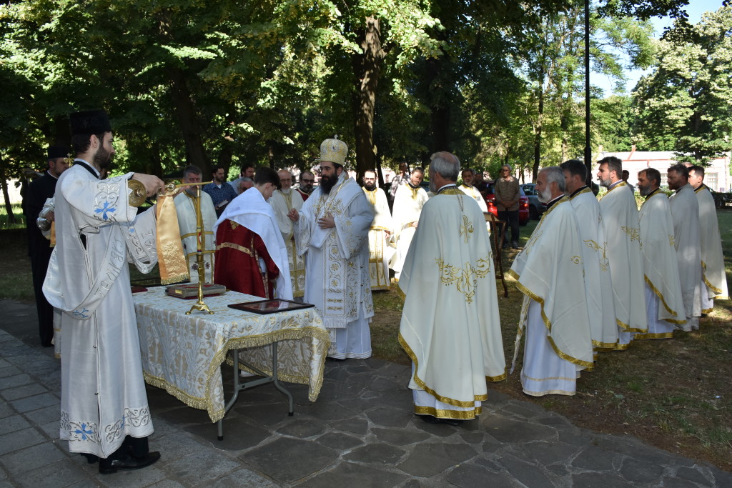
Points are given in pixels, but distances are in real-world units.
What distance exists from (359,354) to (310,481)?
9.29ft

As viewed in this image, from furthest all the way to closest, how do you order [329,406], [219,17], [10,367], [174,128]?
[174,128] > [219,17] > [10,367] > [329,406]

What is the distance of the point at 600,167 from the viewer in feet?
23.8

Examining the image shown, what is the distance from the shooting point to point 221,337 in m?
4.16

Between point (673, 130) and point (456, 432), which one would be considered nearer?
point (456, 432)

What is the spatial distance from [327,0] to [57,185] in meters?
8.77

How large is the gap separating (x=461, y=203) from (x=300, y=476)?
243cm

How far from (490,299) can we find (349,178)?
2649 mm

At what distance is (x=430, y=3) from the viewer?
12.1m

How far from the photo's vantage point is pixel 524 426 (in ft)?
15.7

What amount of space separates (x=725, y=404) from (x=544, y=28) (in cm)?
2872

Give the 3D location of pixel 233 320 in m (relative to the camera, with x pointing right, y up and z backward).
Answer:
(-0.97, -0.56, -4.25)

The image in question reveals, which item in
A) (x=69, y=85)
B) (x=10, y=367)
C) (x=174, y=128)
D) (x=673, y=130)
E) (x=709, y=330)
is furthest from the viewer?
(x=673, y=130)

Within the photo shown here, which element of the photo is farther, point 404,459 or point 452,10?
point 452,10

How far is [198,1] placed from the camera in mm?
13008

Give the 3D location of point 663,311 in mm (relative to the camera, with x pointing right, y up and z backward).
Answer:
(3852, -881, -7500)

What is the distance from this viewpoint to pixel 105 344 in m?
3.82

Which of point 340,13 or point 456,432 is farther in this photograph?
point 340,13

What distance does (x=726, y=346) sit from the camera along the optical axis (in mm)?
7086

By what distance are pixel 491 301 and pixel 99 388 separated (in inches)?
120

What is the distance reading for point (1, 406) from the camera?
5273 millimetres

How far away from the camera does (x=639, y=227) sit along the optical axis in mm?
7270

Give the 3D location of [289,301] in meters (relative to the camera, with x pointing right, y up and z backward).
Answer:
(-0.65, -0.49, -4.91)
